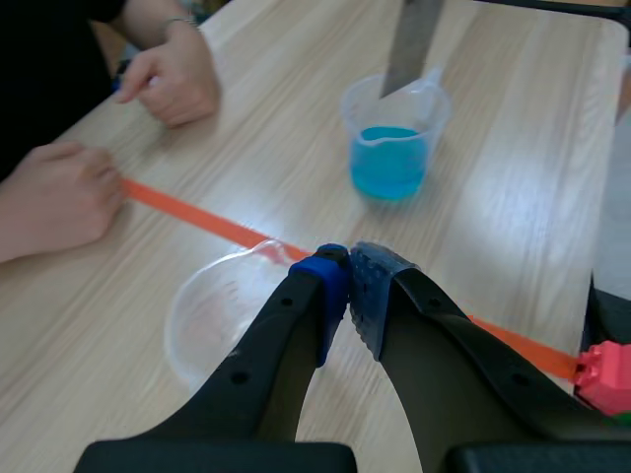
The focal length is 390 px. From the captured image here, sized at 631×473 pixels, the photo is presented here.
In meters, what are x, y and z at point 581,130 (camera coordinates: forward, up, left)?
(0.420, 0.125, -0.288)

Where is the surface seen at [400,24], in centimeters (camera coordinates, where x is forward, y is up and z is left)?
(24.8, 14.3, -5.3)

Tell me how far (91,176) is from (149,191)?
67 mm

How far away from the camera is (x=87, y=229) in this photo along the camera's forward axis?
14.23 inches

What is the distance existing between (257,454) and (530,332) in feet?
1.027

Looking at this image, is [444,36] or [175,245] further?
[444,36]

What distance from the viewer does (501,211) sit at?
36.6 centimetres

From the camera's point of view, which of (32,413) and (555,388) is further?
(32,413)

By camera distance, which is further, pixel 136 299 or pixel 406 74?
pixel 136 299

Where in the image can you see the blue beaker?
(392, 137)

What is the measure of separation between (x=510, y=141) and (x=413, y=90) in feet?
0.446

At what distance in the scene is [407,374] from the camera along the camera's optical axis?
8.1 cm

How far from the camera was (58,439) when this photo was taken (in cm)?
27.9

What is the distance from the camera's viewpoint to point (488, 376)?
55 mm

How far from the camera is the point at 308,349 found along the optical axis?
0.267ft

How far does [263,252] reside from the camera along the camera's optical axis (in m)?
0.257

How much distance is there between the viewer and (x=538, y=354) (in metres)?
0.286

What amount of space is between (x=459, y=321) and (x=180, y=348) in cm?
19.5
